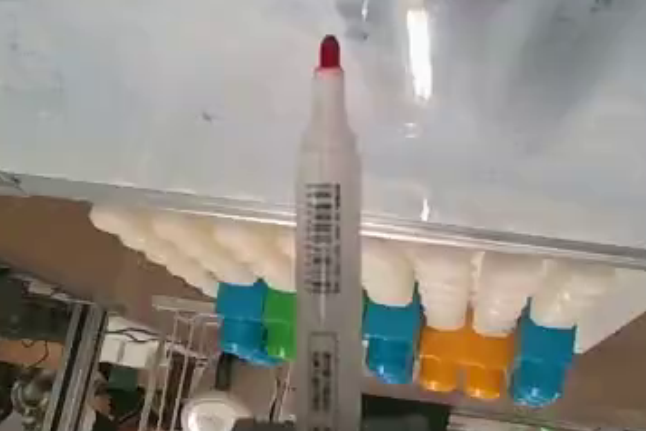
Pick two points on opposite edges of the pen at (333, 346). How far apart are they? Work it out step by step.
Actual size ≈ 1.1 cm
Edge pixels: (297, 346), (361, 346)
Size in pixels = 361 - 297 = 64 px
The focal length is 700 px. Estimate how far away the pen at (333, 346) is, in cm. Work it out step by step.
Depth = focal length * actual size / size in pixels = 700 * 1.1 / 64 = 12.0 cm
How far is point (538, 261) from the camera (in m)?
0.30
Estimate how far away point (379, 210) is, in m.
0.28
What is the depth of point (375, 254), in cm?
32.6
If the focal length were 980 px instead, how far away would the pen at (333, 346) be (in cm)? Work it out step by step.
Depth = focal length * actual size / size in pixels = 980 * 1.1 / 64 = 16.8 cm
